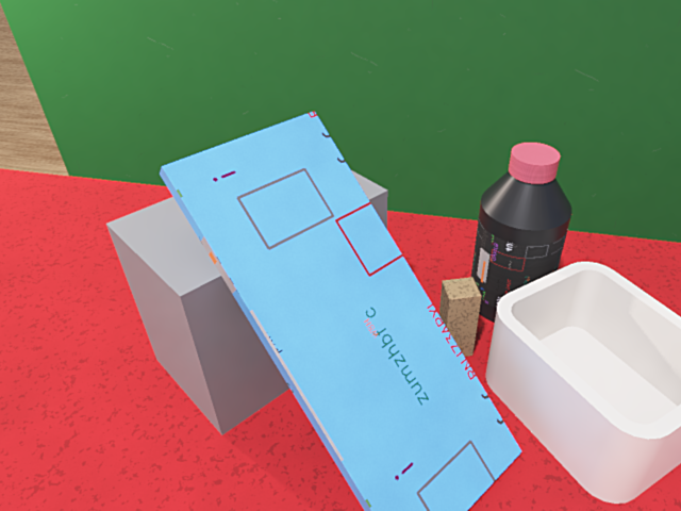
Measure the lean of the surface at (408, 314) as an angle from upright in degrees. Approx. 49 deg
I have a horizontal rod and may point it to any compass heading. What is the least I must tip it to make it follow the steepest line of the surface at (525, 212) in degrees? Approx. 55 deg
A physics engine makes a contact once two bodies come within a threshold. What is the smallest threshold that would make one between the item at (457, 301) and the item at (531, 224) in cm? Approx. 2.5 cm
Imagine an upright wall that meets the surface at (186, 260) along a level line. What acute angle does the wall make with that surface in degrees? Approx. 90 deg
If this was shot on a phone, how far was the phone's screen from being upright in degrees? Approx. 38 deg
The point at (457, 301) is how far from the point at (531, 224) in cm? Approx. 6.8 cm
